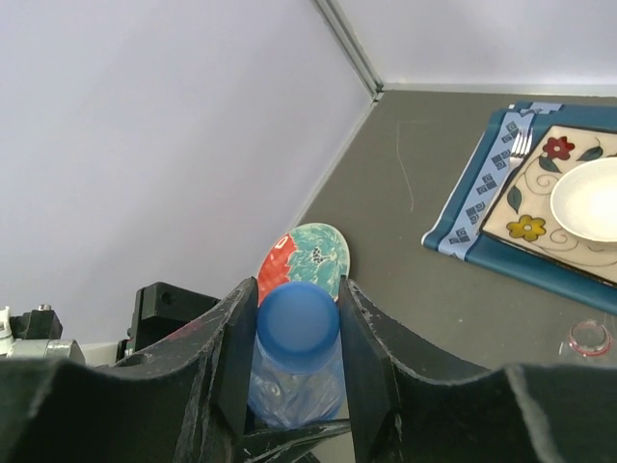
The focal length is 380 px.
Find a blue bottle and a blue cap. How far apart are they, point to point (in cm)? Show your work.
Blue bottle: pixel (296, 390), depth ≈ 18.5 cm
Blue cap: pixel (299, 320), depth ≈ 14.0 cm
Gap across the image ≈ 4.5 cm
Depth gap = 18.5 - 14.0 = 4.5 cm
Total distance = √(gap across the image² + depth gap²) = √(4.5² + 4.5²) = 6.4 cm
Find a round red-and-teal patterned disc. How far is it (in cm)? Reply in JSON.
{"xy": [311, 255], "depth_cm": 75.3}
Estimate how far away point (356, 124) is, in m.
0.90
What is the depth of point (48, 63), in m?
0.54
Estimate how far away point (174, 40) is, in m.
0.64
